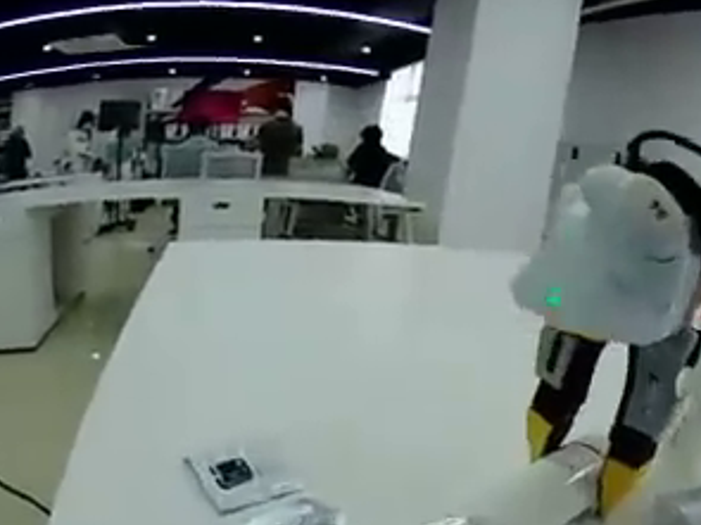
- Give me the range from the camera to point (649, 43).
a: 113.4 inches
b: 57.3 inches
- a
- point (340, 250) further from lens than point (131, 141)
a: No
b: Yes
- a
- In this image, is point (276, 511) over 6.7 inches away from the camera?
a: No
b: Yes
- b
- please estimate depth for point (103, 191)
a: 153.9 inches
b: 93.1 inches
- b
